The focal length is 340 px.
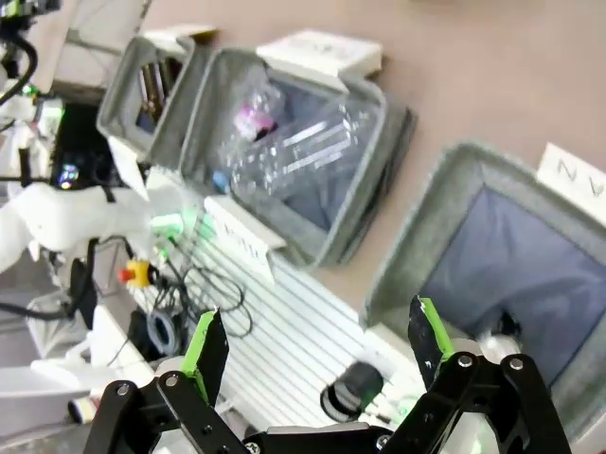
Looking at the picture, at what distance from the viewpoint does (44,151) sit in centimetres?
131.8

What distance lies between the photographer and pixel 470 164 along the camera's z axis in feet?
1.121

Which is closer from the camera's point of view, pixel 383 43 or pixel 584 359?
pixel 584 359

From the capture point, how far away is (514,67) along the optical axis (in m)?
0.325

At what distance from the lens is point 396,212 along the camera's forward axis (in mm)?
424

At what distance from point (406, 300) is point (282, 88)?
0.351m

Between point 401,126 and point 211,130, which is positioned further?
point 211,130

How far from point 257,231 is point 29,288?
343.1 centimetres

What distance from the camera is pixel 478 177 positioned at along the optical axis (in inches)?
13.79

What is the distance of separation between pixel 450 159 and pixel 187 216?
0.666m

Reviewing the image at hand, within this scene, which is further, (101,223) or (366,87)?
(101,223)

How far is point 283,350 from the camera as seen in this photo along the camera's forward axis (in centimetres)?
71.0

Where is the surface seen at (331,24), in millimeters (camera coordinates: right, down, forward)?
(42, -312, 447)

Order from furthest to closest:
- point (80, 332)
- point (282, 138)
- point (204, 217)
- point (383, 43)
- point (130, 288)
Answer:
point (80, 332), point (130, 288), point (204, 217), point (282, 138), point (383, 43)

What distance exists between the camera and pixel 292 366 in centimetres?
70.2

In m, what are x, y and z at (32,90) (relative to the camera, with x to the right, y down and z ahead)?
(-1.358, -0.727, 1.245)

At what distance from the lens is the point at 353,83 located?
0.341 metres

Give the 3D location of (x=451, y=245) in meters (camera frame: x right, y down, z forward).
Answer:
(0.172, 0.012, 0.380)

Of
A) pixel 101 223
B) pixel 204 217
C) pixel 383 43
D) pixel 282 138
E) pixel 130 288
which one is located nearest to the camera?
pixel 383 43

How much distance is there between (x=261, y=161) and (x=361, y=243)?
0.186 meters

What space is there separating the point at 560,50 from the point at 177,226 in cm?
82.9

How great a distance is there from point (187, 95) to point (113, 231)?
0.389 m

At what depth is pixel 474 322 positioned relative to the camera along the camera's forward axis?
370 mm
